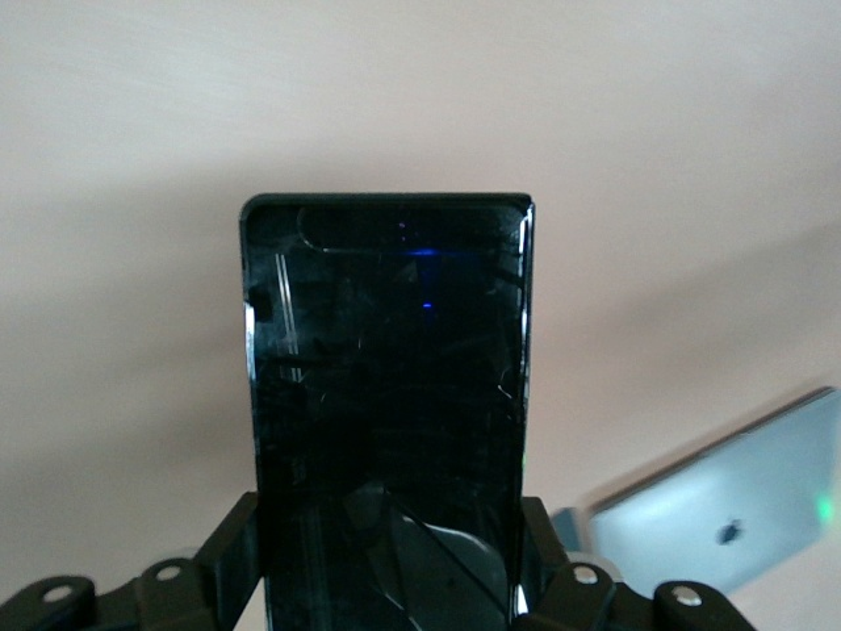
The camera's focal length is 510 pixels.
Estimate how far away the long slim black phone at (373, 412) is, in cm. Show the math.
Actual size ≈ 6.7 cm
Edges: (252, 412), (524, 412)
Size in pixels = 524 - 252 = 272 px
Distance from the camera = focal length × actual size / size in pixels = 510 × 6.7 / 272 = 12.6 cm
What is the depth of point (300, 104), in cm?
26.3
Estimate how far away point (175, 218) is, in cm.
26.0
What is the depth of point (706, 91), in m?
0.348
